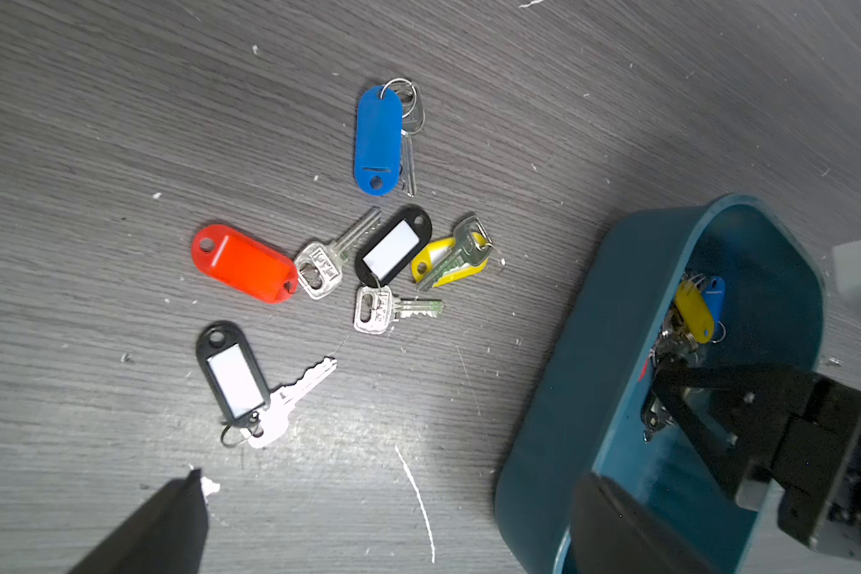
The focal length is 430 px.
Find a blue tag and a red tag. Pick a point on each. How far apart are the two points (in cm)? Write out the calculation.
Blue tag: pixel (380, 114), depth ≈ 21.0 cm
Red tag: pixel (250, 267), depth ≈ 19.7 cm
Difference across the image ≈ 9.1 cm
Depth difference = 21.0 − 19.7 = 1.3 cm
Straight-line distance = √(difference across the image² + depth difference²) = √(9.1² + 1.3²) = 9.2 cm
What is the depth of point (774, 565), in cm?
41.3
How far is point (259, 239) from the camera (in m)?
0.20
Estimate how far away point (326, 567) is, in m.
0.23
